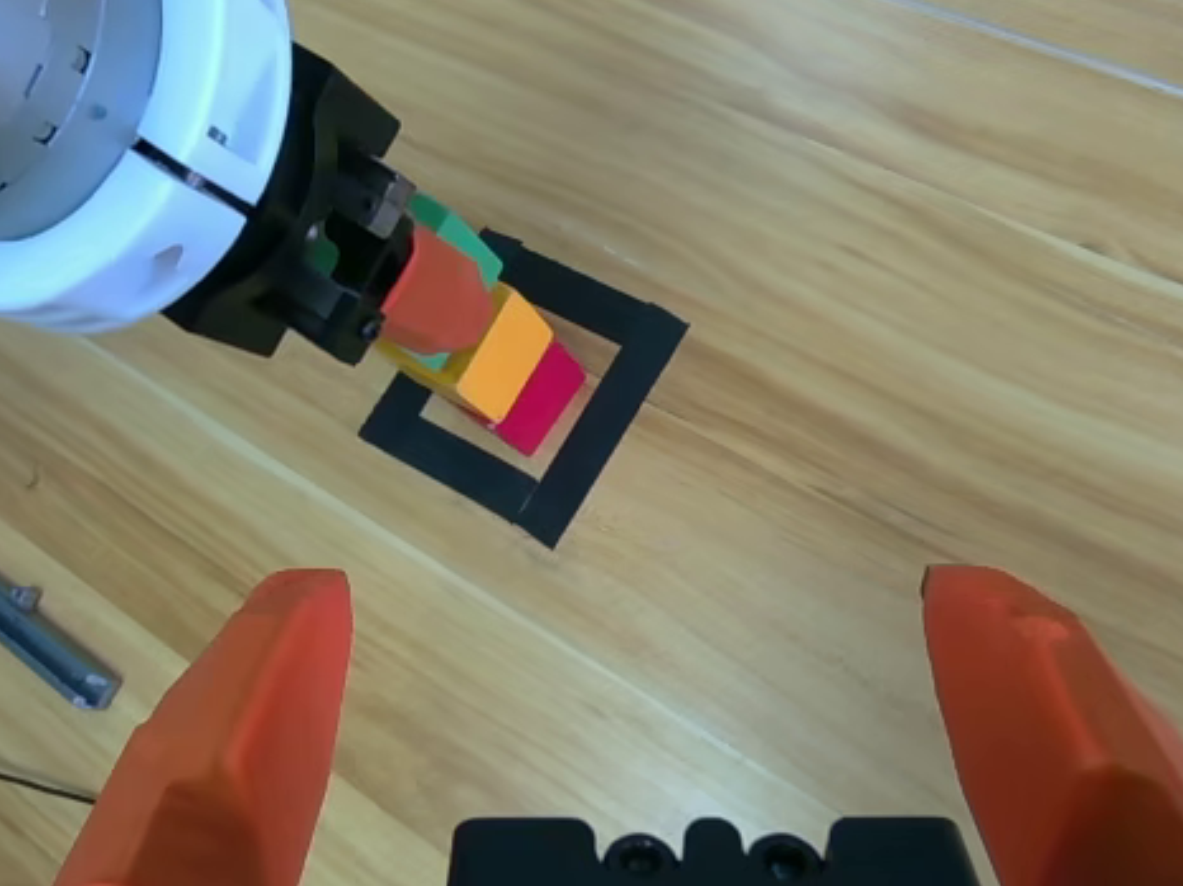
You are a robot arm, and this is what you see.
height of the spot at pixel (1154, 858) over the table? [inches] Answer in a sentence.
Measured up from the table, the spot at pixel (1154, 858) is at 9.7 inches.
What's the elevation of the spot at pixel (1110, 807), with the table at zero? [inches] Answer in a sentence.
Relative to the table, the height of the spot at pixel (1110, 807) is 9.6 inches.
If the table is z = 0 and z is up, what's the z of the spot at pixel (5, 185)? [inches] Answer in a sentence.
The spot at pixel (5, 185) is 9.6 inches above the table.
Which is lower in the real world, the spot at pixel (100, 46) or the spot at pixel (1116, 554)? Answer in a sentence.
Of the spot at pixel (100, 46) and the spot at pixel (1116, 554), the spot at pixel (1116, 554) is lower.
